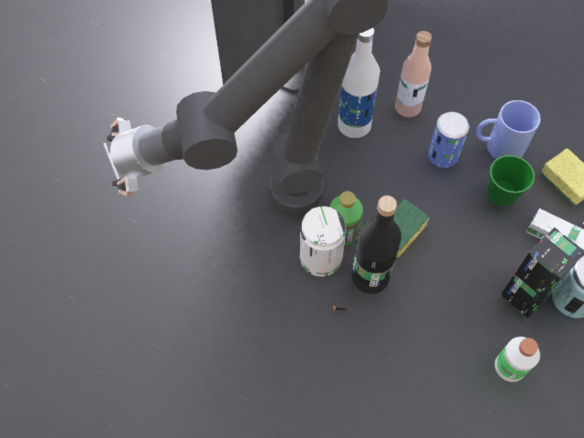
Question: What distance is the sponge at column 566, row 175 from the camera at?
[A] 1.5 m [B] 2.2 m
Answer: A

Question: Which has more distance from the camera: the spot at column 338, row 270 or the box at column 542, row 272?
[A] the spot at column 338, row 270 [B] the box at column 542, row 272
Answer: A

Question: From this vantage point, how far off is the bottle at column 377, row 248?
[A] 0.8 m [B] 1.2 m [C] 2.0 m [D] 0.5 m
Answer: B

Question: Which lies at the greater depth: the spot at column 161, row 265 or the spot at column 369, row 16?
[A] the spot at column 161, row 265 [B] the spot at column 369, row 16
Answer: A

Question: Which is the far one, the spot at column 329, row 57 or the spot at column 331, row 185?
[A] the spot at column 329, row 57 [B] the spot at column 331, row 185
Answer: B

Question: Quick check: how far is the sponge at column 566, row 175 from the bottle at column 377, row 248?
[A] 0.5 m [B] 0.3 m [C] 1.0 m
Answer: A

